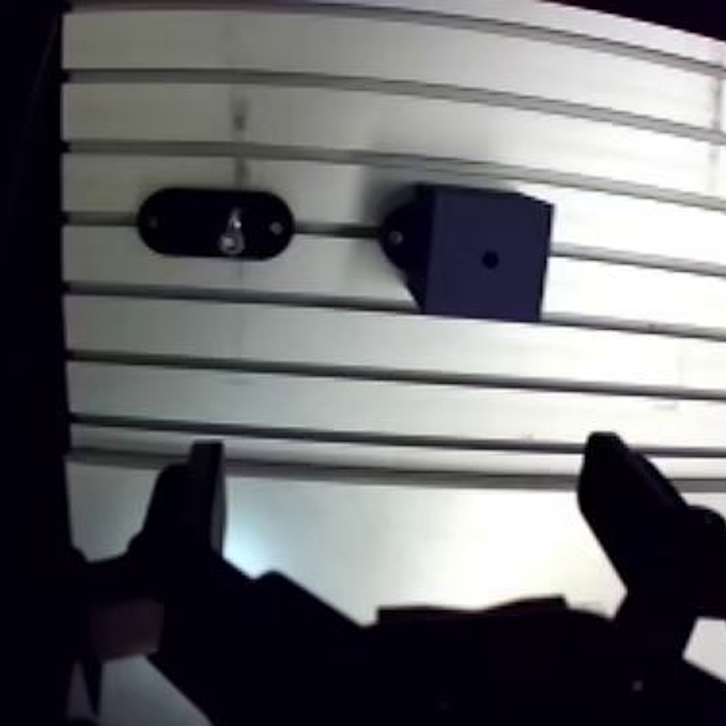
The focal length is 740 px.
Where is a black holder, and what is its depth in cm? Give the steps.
Pixel: (468, 236)
Edge pixels: (458, 315), (470, 190)
Span in the image = √((470 - 458)² + (315 - 190)²) = 126 px
Real span ≈ 7.5 cm
Distance = focal length × real span / span in the image = 740 × 7.5 / 126 = 44.0 cm
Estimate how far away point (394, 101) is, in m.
0.462
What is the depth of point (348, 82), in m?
0.466
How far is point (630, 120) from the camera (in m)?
0.462
